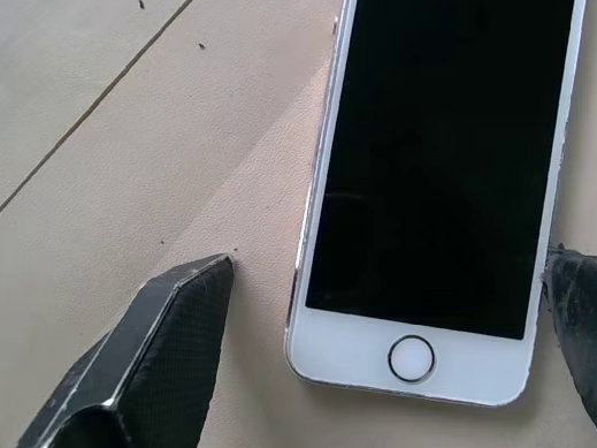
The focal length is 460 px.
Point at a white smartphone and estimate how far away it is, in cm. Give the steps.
Pixel: (425, 235)
Edge pixels: (318, 148), (555, 185)
Size in the image = sqrt((555 - 318)**2 + (185 - 148)**2) = 240 px
Actual size ~ 5.4 cm
Distance from the camera = focal length * actual size / size in the image = 460 * 5.4 / 240 = 10.3 cm
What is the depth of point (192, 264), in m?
0.092
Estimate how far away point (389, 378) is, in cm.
9.8
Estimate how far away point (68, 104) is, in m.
0.105
